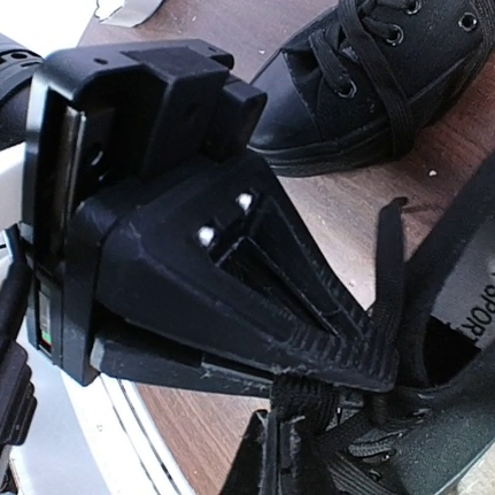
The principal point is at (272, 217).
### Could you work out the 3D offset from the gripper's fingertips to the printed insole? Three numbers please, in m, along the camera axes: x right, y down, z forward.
(0.078, -0.033, 0.031)

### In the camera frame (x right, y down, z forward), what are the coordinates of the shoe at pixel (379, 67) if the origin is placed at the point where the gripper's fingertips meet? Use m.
(0.044, -0.118, 0.061)

